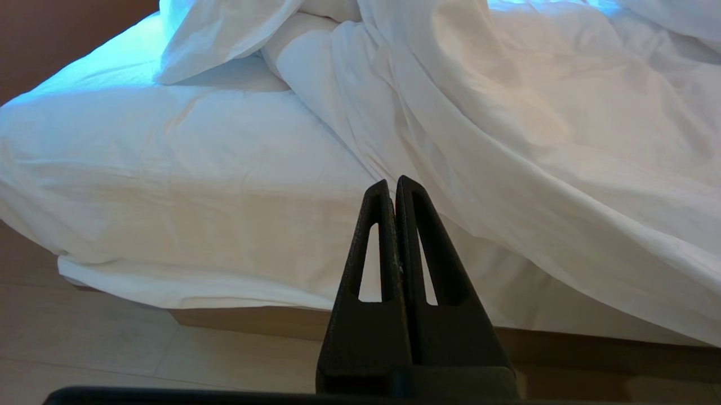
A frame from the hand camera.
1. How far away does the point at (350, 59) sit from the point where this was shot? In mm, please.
422 mm
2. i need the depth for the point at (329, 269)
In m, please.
0.553 m
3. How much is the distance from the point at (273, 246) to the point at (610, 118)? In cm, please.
46.3 cm
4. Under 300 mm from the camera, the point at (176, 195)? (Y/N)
N
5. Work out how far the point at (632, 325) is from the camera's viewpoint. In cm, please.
50.3 cm
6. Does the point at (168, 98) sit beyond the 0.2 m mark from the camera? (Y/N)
Y
